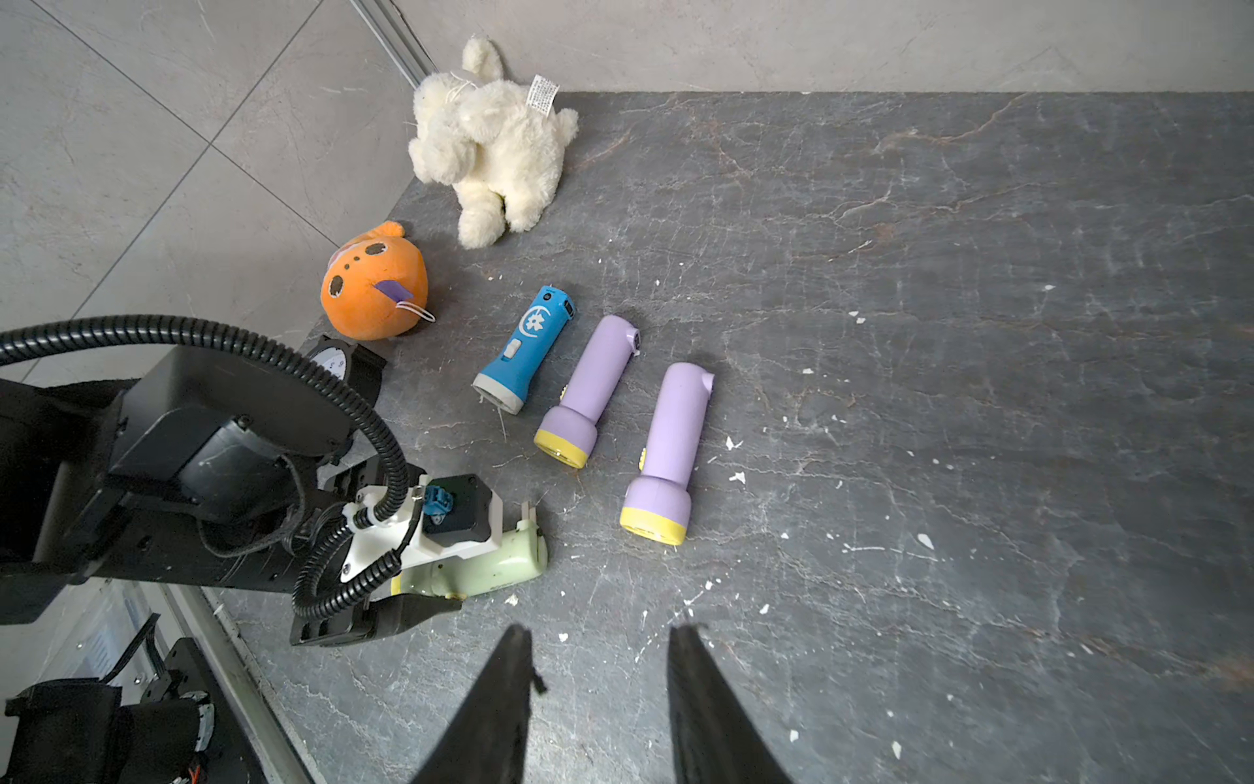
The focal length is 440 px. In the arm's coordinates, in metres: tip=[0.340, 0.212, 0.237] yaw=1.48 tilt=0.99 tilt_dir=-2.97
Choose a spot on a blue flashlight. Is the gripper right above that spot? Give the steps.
Blue flashlight: at (503, 382)
Where the gripper would land: (732, 640)
Gap right in the picture ≈ -0.166 m
Gap up in the picture ≈ 0.183 m
Picture right, in the arm's axes = (cos(yaw), sin(yaw)) = (cos(1.48), sin(1.48)) = (0.091, 0.996)
Picture up, in the arm's axes = (-sin(yaw), cos(yaw)) = (-0.996, 0.091)
Move = gap right * picture right + gap up * picture up = -0.166 * (0.091, 0.996) + 0.183 * (-0.996, 0.091) = (-0.197, -0.149) m
New position = tip + move = (0.340, 0.212) + (-0.197, -0.149) = (0.143, 0.063) m
Distance to move = sqrt((-0.197)^2 + (-0.149)^2) = 0.247 m
Lined up (within 0.02 m)? 0.247 >= 0.02, so no
